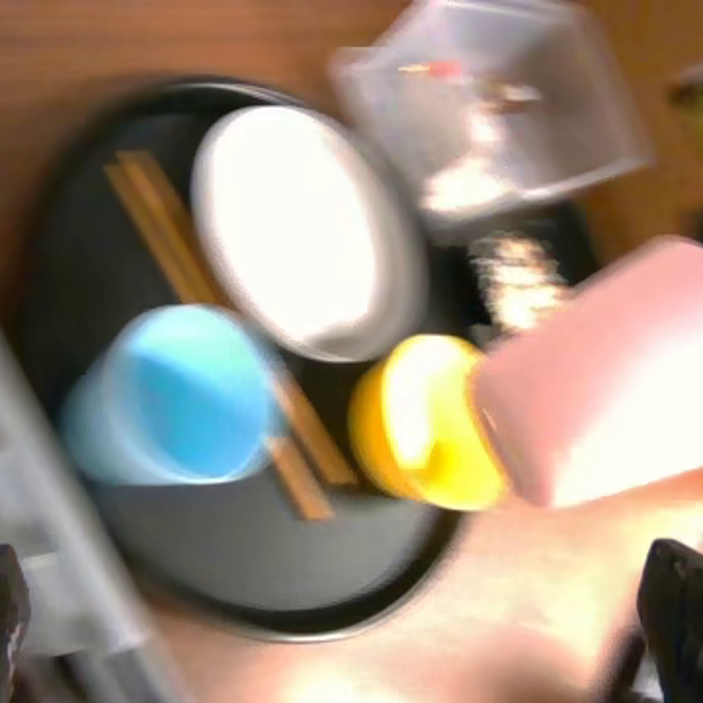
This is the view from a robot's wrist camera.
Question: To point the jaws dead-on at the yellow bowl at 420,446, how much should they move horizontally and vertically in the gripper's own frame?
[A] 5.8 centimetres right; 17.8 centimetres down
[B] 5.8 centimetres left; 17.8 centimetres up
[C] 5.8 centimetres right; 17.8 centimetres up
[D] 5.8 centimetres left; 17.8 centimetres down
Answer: [A]

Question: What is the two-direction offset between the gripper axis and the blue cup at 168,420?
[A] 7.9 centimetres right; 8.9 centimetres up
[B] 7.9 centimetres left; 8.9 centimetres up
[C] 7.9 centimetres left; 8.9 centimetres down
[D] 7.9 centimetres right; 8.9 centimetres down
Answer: [C]

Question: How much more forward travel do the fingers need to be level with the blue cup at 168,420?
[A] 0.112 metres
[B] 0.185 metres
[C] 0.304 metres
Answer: [B]

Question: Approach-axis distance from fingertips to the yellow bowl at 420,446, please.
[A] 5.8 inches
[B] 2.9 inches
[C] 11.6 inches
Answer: [C]

